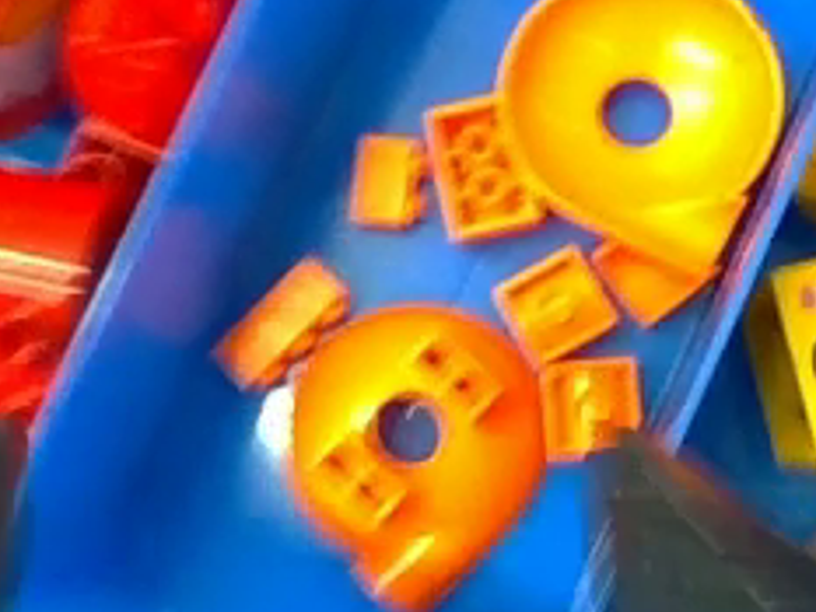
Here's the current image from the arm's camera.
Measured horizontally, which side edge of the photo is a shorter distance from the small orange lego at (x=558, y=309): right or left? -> right
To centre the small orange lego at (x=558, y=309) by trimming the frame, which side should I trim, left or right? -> left
